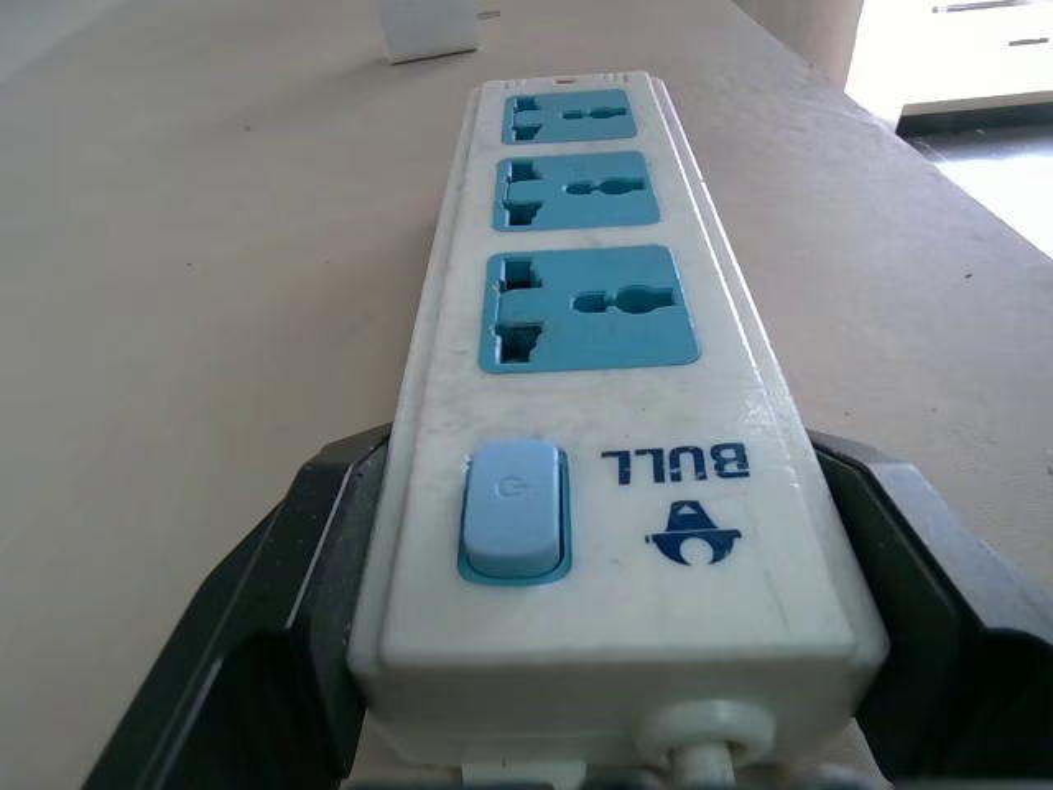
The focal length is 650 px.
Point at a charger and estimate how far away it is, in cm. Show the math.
Location: (426, 28)
Edge pixels: (384, 32), (477, 32)
Apparent size = 477 - 384 = 93 px
Physical size ~ 4.4 cm
Distance = focal length * physical size / apparent size = 650 * 4.4 / 93 = 30.8 cm
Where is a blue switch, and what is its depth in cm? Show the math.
Location: (515, 509)
Edge pixels: (461, 511), (570, 511)
Apparent size = 570 - 461 = 109 px
Physical size ~ 1.3 cm
Distance = focal length * physical size / apparent size = 650 * 1.3 / 109 = 7.8 cm
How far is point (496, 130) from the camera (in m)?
0.165
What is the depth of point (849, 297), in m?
0.163
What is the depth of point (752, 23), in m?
0.312
